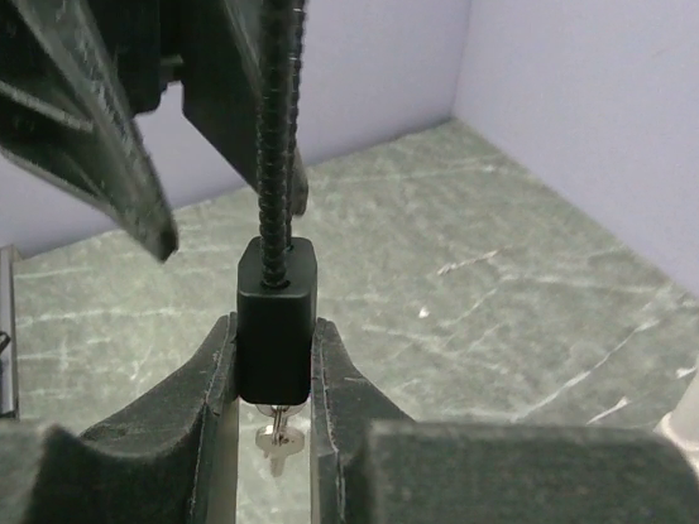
Taking depth into account, the spot at (368,298) and the spot at (365,116) are 34 centimetres apart.
Looking at the spot at (96,400) and the spot at (398,177), the one further back is the spot at (398,177).
From the viewpoint of this photo, the spot at (613,241) is 69 centimetres away.
The distance between the camera and the spot at (368,298) comes out to 64 centimetres.
Checking the spot at (135,337) against the spot at (398,168), the farther from the camera turns out to be the spot at (398,168).
Measured in 3D, the distance from the spot at (398,177) to the spot at (398,168) is 2 centimetres.
